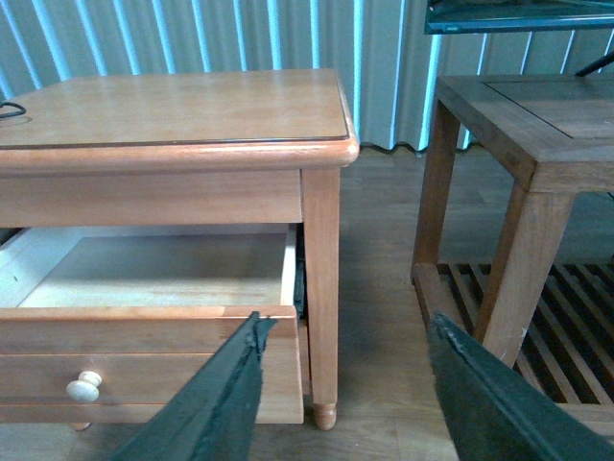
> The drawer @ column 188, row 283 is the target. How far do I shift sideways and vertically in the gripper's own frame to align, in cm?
16.0 centimetres left, 22.6 centimetres down
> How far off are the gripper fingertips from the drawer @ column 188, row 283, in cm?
41.7 centimetres
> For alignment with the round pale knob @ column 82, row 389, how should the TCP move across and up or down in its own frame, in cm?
19.7 centimetres left, 20.0 centimetres down
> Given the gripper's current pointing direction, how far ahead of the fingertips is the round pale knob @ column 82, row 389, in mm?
132 millimetres
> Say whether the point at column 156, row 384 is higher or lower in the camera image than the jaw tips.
lower
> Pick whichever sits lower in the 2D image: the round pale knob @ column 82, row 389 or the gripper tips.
the round pale knob @ column 82, row 389
